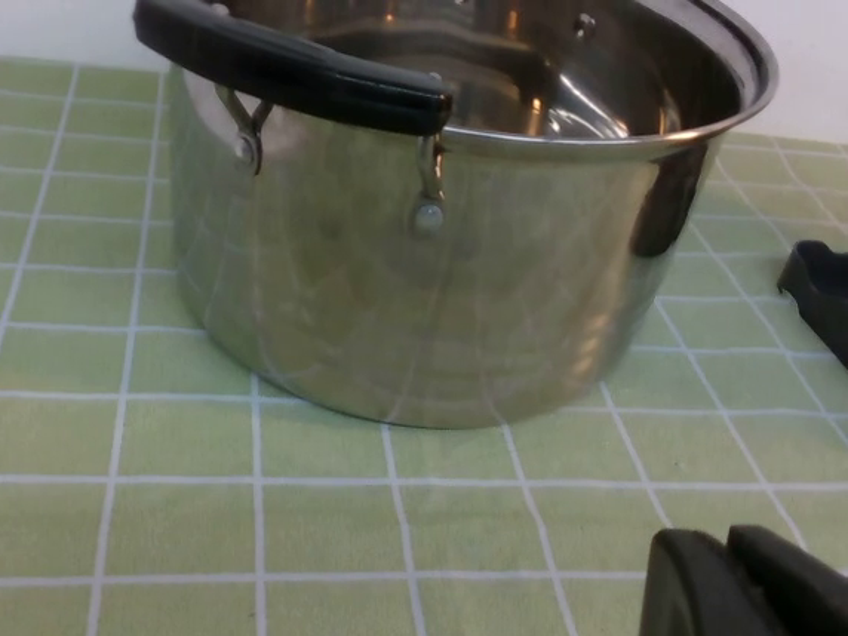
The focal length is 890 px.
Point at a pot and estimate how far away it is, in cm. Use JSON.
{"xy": [448, 252], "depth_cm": 28.0}
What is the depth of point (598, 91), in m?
0.43
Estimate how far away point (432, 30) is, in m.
0.45
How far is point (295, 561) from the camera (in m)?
0.29
